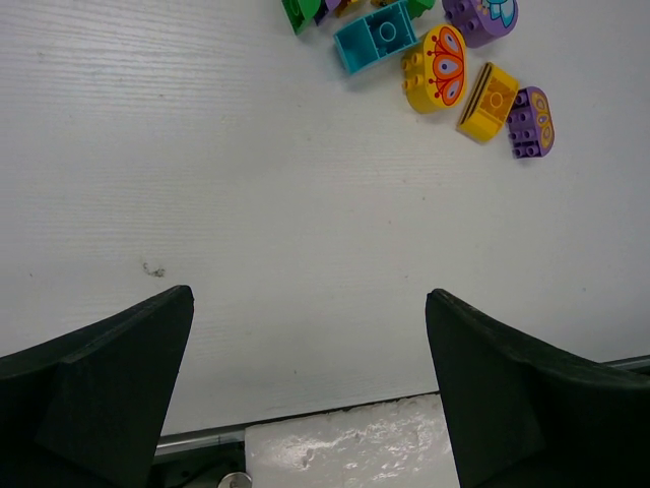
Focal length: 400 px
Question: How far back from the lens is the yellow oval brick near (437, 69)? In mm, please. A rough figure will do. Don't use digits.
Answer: Three hundred nine millimetres

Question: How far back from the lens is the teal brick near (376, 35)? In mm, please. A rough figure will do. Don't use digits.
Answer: Two hundred eighty-four millimetres

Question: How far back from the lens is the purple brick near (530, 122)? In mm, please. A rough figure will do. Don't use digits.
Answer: Three hundred forty-six millimetres

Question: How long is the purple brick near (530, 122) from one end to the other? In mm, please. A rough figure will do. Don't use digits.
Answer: Sixty millimetres

